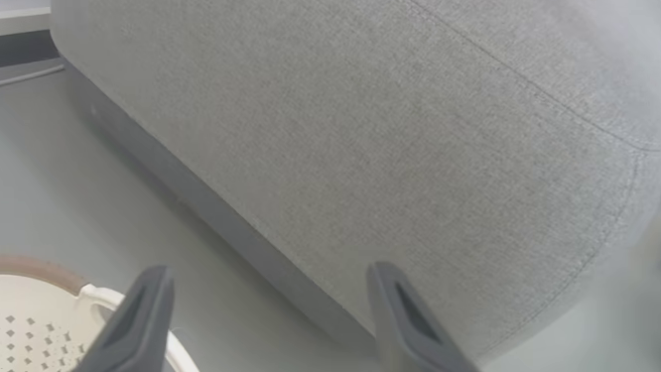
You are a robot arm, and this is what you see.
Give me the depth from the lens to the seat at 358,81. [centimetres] 34.4 centimetres.
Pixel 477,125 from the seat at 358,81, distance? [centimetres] 8.3 centimetres.
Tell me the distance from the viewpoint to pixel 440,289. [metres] 0.354 metres.
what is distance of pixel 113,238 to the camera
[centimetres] 49.7 centimetres.
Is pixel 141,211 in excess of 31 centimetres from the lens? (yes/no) Yes.
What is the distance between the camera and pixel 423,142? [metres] 0.332 metres.
